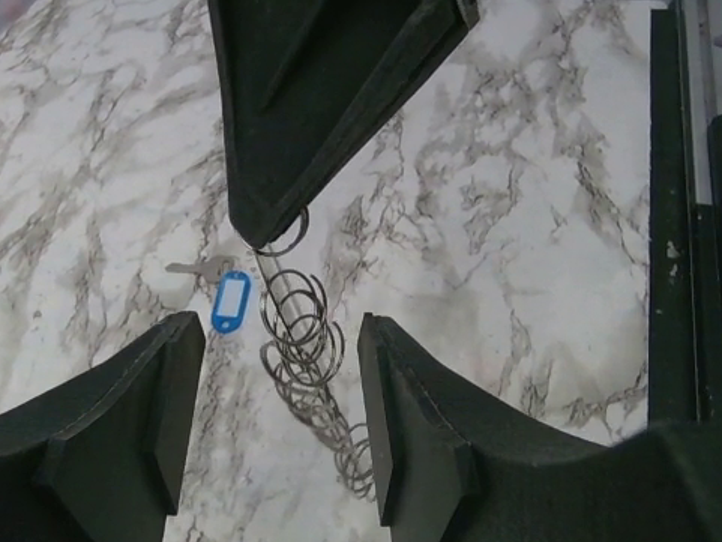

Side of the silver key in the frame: left.
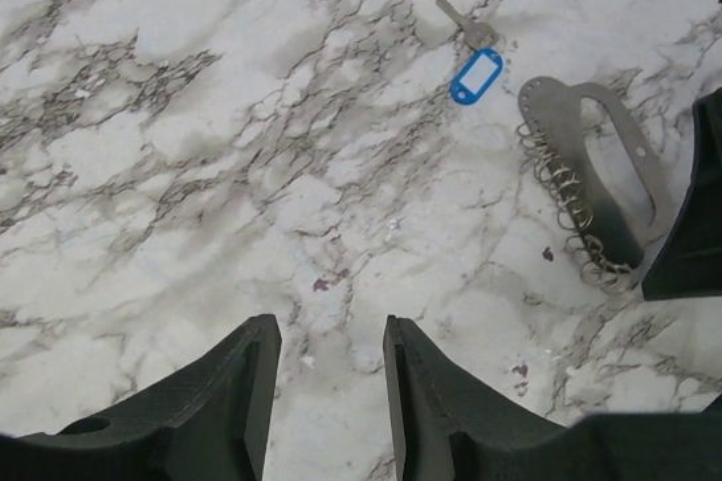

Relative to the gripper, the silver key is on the right.
